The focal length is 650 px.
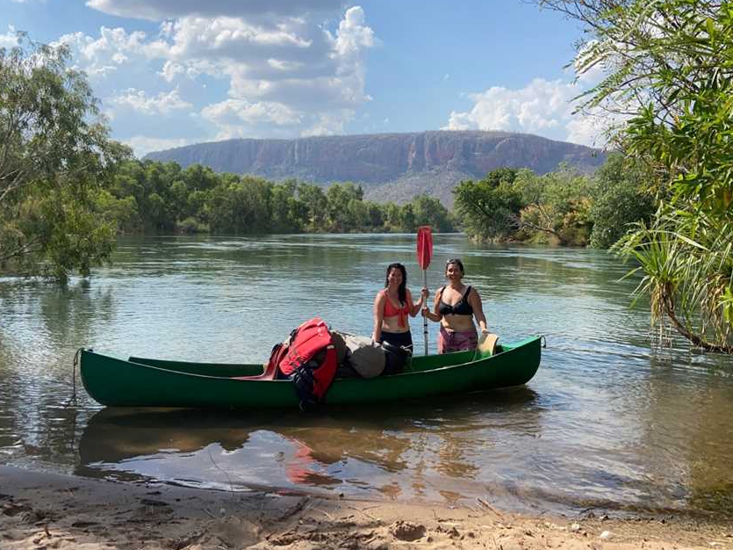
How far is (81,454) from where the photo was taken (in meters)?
6.28

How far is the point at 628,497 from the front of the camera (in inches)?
214

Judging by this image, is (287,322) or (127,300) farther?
(127,300)

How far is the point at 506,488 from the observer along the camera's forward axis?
5.56m

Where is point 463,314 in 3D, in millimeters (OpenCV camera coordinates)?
(1325, 543, 8830)

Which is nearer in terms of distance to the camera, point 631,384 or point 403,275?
point 403,275

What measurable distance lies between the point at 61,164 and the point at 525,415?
15253 mm

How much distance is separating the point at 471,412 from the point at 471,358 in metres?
1.02

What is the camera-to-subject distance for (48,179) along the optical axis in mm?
17960

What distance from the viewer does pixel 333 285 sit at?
24.0m

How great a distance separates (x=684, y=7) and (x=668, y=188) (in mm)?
1600

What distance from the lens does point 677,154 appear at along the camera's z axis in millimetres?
5081

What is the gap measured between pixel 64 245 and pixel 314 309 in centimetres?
793

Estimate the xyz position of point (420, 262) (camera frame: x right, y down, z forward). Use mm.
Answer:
(847, -198, 10105)

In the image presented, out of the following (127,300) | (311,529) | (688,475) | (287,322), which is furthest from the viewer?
(127,300)

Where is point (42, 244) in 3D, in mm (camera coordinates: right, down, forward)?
(-9319, -872, 18747)

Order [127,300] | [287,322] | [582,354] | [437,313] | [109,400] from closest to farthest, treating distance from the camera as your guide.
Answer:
1. [109,400]
2. [437,313]
3. [582,354]
4. [287,322]
5. [127,300]

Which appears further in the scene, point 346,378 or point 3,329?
point 3,329

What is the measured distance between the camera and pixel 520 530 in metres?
4.40

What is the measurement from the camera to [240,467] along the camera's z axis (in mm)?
5957

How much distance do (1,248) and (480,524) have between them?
17808 mm

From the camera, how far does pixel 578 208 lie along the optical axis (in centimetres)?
5818

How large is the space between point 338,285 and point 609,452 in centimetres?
1773
